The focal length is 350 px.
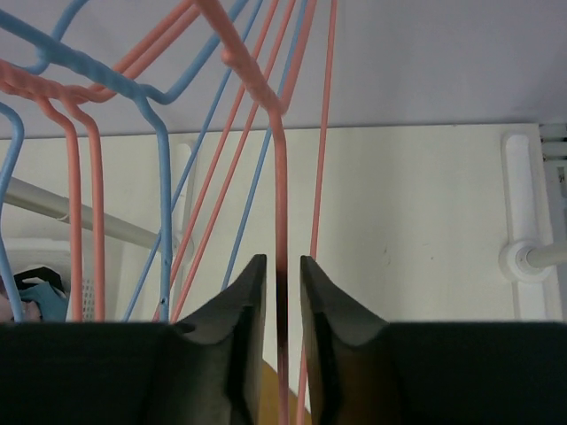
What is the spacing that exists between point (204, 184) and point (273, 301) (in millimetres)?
207

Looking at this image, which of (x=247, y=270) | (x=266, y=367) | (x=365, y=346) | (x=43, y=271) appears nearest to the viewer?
(x=365, y=346)

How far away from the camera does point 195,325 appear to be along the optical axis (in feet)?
0.25

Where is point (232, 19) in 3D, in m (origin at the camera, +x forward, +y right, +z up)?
(0.361, -0.057, 0.206)

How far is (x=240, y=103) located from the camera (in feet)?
1.75

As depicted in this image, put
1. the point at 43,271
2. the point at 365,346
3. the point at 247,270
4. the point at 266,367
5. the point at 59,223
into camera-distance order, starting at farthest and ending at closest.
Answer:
the point at 59,223, the point at 43,271, the point at 266,367, the point at 247,270, the point at 365,346

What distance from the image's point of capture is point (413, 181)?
53.3 cm

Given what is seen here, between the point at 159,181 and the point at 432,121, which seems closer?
the point at 432,121

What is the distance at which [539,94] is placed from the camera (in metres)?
0.46

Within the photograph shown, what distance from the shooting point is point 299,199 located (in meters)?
0.56

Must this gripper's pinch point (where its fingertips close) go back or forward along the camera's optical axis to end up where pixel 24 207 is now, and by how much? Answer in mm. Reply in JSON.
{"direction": "forward", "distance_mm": 142}

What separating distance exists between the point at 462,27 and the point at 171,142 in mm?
484

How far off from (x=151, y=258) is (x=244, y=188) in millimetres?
185

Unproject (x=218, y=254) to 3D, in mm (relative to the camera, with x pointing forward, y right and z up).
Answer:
(561, -111, -62)

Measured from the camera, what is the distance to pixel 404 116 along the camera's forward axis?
54.1 centimetres

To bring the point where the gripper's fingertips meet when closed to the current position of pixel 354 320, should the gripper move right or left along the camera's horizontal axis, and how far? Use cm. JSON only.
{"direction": "right", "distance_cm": 1.7}

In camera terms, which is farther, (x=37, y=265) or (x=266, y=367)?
(x=37, y=265)

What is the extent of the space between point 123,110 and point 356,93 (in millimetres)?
375

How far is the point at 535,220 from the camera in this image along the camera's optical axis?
1.537ft

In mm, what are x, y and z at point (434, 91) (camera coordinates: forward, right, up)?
(471, 202, 171)

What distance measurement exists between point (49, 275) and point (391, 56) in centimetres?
57.9

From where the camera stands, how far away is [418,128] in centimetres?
55.3

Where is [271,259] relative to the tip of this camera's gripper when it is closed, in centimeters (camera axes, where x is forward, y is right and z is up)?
(39.3, -2.2, -4.8)

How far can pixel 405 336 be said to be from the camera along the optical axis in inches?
1.29

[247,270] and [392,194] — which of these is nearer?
[247,270]

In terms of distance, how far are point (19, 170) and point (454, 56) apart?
2.590ft

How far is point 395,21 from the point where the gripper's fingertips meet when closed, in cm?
32.7
